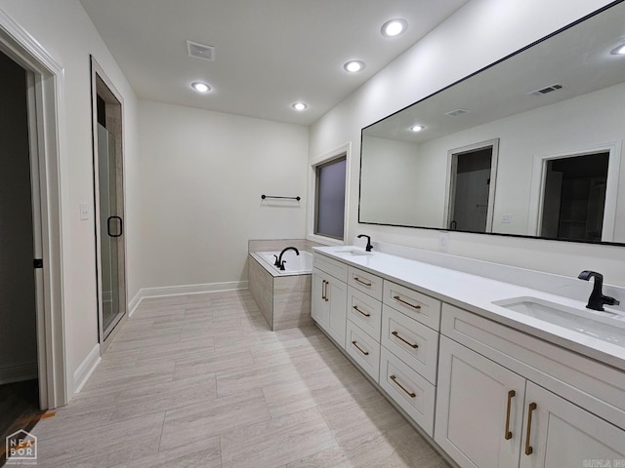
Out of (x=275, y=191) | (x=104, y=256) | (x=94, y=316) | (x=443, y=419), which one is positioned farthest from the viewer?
(x=275, y=191)

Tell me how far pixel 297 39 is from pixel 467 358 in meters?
2.41

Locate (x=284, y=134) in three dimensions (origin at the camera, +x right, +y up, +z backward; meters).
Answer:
(-0.42, 1.52, -4.00)

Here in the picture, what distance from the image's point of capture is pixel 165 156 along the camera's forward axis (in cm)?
345

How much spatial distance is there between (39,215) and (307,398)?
1896mm

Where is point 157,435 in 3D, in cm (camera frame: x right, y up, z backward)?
(-83, -108, -141)

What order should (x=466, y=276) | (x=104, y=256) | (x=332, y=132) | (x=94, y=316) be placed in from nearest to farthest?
(x=466, y=276), (x=94, y=316), (x=104, y=256), (x=332, y=132)

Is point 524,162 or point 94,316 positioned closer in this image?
point 524,162

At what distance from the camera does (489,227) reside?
5.22 ft

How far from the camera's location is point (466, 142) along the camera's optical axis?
1765 mm

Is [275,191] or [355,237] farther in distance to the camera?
[275,191]

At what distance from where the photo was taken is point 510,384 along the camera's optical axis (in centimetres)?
94

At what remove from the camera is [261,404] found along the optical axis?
1.65 m

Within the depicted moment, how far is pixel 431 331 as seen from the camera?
1.28 m

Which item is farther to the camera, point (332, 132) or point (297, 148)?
point (297, 148)

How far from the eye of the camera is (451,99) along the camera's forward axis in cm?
182

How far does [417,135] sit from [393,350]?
1662mm

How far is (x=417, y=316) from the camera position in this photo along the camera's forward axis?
1.36 m

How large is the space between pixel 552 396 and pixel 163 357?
2.43 m

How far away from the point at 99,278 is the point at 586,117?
10.4 feet

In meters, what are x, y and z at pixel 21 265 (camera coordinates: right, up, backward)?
(-1.97, -0.22, -1.78)

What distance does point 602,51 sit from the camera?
114cm

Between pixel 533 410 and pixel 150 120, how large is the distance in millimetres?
4265
